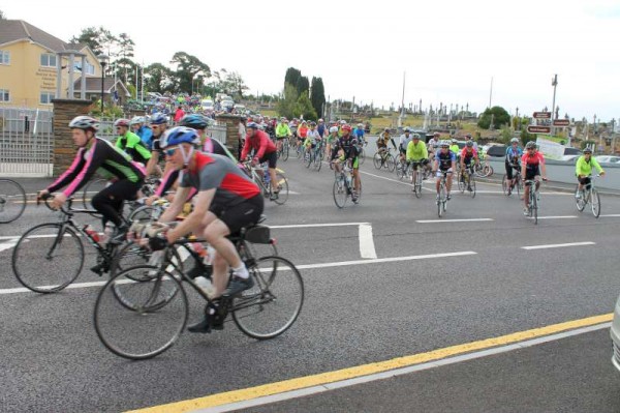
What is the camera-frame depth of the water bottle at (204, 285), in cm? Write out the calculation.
Opposite edges: (194, 278), (213, 296)
Real size parallel to the image plane ≈ 22.6 cm
Apparent size = √((213 − 194)² + (296 − 278)²) = 26 px
Focal length ≈ 590 px
Distance = focal length × real size / apparent size = 590 × 22.6 / 26 = 512.8 cm
